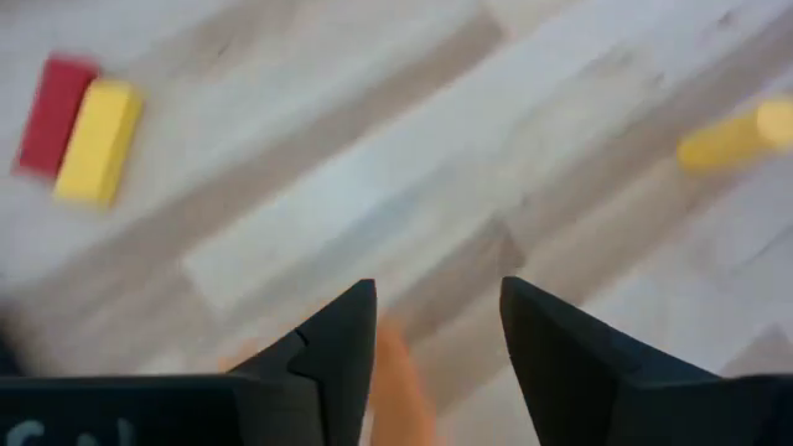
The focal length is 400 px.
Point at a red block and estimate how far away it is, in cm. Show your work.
Location: (70, 73)
Opposite edges: (30, 171), (75, 58)
Size in pixels = √((75 - 30)² + (171 - 58)²) = 122 px
Real size ≈ 7.5 cm
Depth = focal length × real size / size in pixels = 400 × 7.5 / 122 = 24.6 cm
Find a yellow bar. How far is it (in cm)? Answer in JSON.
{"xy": [92, 167], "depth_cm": 24.0}
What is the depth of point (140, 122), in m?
0.260
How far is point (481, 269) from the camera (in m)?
0.265
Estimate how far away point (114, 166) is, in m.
0.248
